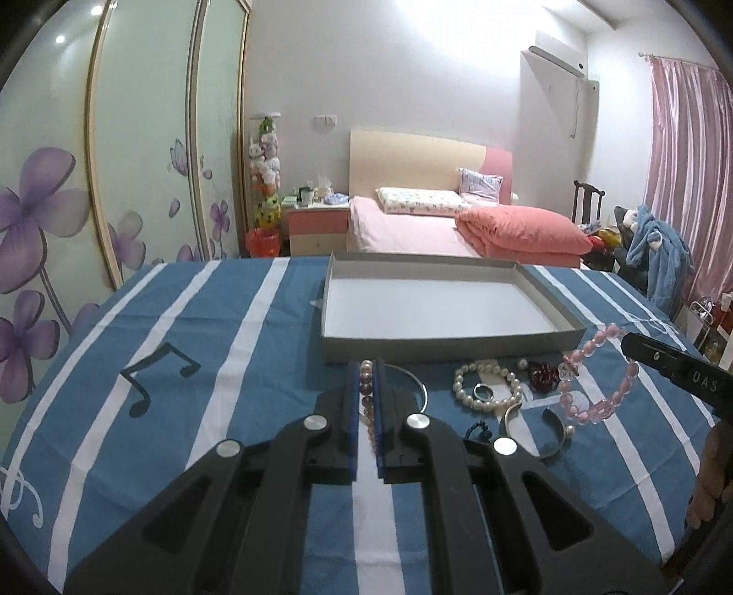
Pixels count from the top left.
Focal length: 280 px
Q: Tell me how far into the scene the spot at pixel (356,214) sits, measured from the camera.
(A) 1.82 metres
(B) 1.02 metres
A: A
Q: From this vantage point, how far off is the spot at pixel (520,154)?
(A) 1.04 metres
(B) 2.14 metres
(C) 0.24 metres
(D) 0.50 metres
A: B
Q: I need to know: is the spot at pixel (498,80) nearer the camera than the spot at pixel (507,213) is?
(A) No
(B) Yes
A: A
